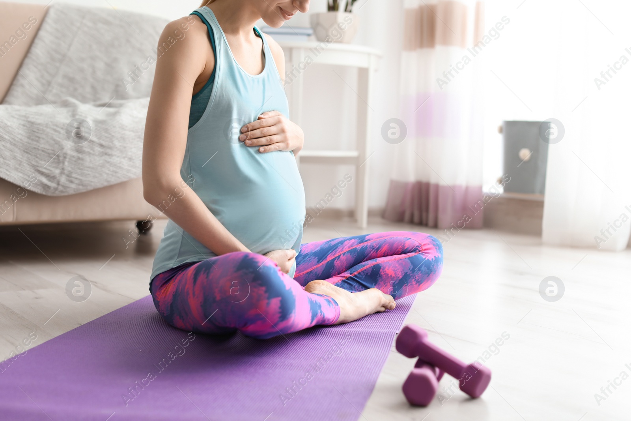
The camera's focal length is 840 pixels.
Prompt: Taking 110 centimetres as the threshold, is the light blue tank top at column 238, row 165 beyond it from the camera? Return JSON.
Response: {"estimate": true}

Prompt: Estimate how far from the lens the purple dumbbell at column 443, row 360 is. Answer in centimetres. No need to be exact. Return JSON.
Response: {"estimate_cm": 157}

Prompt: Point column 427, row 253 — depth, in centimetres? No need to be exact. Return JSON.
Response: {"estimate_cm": 205}

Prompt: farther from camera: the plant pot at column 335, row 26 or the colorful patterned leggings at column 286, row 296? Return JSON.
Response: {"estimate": "plant pot"}

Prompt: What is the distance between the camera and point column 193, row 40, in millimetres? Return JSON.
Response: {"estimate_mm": 1730}

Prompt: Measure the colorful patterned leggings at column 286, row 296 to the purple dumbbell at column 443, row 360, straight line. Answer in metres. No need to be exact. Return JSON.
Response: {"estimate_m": 0.32}

